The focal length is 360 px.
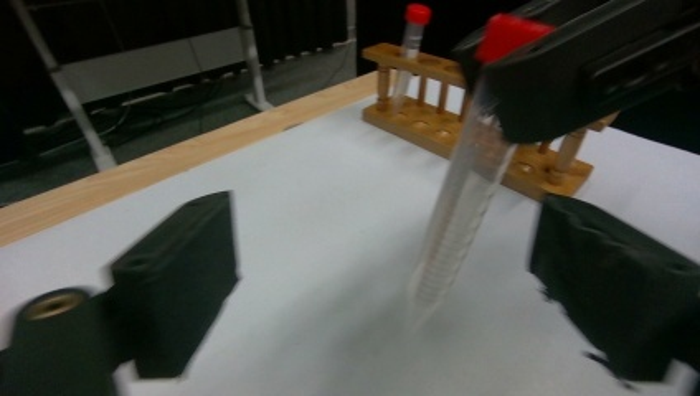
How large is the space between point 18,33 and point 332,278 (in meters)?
1.969

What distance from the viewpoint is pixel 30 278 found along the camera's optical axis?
261 millimetres

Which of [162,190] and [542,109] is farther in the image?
[162,190]

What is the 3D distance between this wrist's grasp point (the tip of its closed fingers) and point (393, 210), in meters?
0.202

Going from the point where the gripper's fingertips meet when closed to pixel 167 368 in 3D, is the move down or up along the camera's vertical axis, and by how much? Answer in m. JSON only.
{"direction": "down", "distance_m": 0.027}

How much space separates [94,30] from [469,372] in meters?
1.876

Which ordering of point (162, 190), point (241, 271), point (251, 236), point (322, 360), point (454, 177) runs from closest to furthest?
point (454, 177) → point (322, 360) → point (241, 271) → point (251, 236) → point (162, 190)

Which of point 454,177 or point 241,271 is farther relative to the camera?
point 241,271

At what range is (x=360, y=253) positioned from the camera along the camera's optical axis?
0.276 metres

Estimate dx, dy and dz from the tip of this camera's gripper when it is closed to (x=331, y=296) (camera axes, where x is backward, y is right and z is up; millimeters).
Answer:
(-134, -23, -61)

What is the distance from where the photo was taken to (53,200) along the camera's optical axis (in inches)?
14.26

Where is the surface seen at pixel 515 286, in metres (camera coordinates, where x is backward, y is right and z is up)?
(-0.251, 0.117, -0.062)

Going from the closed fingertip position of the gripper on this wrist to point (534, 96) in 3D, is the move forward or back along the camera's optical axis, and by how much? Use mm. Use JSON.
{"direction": "back", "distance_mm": 33}

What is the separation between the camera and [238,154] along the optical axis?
1.261 ft

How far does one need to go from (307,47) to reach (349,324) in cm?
244.2

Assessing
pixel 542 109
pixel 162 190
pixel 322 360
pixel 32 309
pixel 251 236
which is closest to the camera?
pixel 32 309

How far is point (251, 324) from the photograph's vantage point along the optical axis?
23.0 cm

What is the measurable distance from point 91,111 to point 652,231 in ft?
7.188

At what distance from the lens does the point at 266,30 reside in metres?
2.142

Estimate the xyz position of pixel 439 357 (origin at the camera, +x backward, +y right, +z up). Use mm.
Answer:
(-212, 54, -95)

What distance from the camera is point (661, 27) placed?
7.7cm

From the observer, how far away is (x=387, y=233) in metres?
0.292

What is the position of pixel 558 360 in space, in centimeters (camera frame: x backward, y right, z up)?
(-21.0, 12.4, -9.6)

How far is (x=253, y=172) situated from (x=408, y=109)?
0.647 feet

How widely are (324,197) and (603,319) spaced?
0.270 meters

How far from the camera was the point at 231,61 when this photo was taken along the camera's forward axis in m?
1.687
